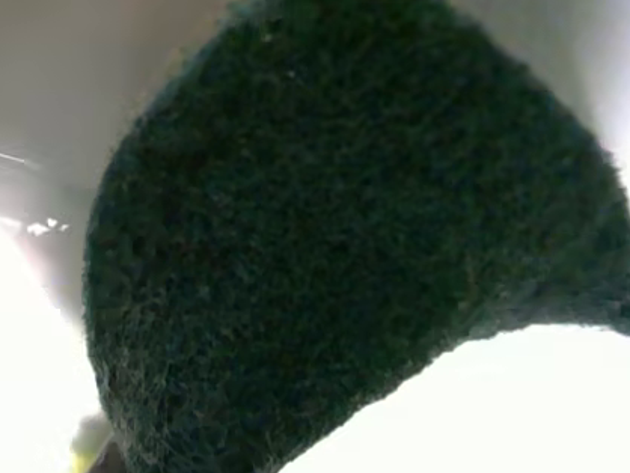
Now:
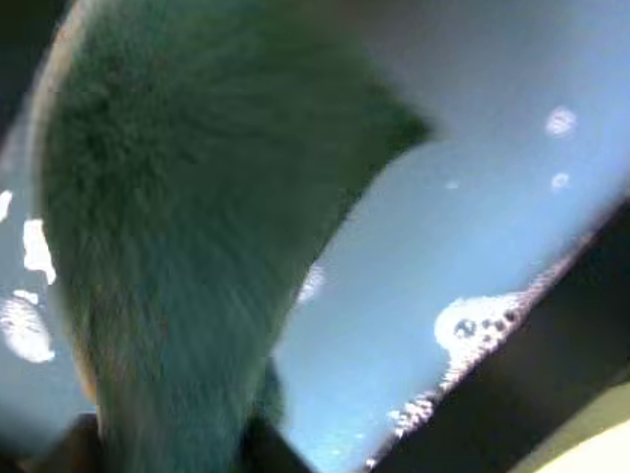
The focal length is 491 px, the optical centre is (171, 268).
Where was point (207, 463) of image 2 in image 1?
moved
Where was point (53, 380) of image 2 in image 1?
out of view
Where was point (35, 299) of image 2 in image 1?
out of view
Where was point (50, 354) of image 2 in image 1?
out of view
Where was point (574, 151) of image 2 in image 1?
out of view
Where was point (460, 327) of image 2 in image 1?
out of view
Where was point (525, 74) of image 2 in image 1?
out of view
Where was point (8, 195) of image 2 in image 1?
out of view
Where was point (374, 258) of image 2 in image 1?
out of view
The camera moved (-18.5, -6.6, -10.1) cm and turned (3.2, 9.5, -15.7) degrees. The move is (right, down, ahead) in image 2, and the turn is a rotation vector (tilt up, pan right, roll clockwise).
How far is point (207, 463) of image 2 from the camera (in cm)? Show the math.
Same point in image 1: it moved, so can't triangulate
Depth by eye: about 7.8 cm
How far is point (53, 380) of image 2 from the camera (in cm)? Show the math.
Same point in image 1: out of view, so can't triangulate
Depth by eye: about 18.1 cm
